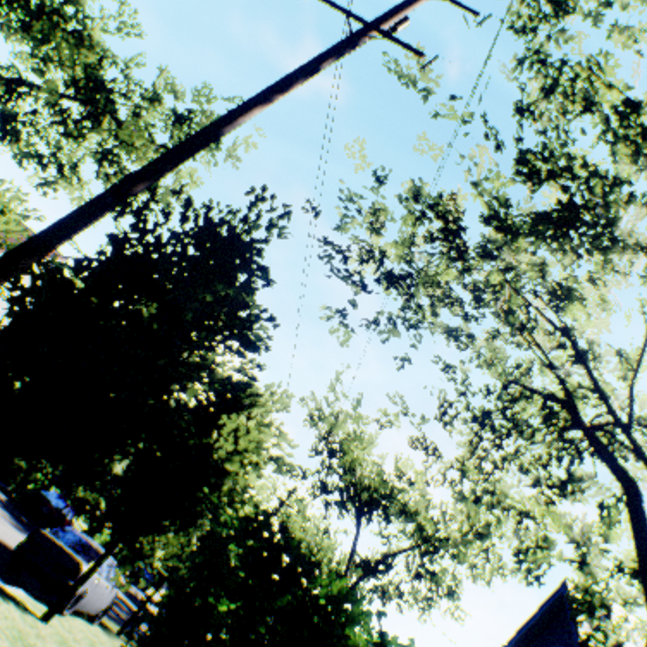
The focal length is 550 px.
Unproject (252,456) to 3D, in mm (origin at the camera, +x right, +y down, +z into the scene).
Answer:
(-1733, 3289, 14179)

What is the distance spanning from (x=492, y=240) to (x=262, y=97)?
222 inches

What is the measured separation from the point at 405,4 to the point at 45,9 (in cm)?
2296

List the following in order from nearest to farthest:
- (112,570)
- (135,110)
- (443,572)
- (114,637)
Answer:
(112,570) → (114,637) → (135,110) → (443,572)

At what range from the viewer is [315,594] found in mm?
6281

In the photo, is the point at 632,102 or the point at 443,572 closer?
the point at 632,102

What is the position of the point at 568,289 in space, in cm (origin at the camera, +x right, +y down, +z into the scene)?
(425, -60, 923)

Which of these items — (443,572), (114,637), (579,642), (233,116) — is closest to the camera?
(233,116)

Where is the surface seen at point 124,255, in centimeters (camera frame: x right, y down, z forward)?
(-296, -106, 843)

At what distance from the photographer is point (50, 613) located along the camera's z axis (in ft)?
40.8

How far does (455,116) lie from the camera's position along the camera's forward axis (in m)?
9.25

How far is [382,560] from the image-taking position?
127 feet

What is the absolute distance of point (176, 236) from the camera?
25.6ft

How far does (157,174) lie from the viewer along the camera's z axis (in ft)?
20.2

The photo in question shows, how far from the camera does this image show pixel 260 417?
51.4ft

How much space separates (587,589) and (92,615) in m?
13.5

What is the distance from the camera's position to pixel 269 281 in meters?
8.52

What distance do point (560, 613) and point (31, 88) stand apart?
89.5ft

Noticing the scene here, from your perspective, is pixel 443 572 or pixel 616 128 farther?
pixel 443 572

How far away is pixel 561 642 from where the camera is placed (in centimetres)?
1709

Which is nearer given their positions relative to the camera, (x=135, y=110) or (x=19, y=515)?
(x=135, y=110)

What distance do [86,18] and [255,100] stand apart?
2106 cm

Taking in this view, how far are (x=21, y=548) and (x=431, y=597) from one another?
32138 mm
